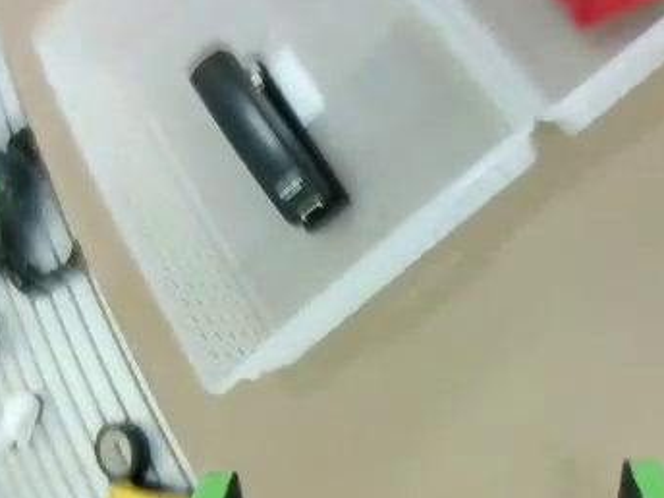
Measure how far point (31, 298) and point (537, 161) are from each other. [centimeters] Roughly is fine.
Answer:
59 centimeters.
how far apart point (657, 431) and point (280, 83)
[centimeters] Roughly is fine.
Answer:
31 centimeters.
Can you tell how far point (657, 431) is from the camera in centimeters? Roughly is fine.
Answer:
32 centimeters.
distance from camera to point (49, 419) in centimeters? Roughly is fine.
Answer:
71 centimeters.
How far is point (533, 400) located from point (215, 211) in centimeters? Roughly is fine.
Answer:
24 centimeters.
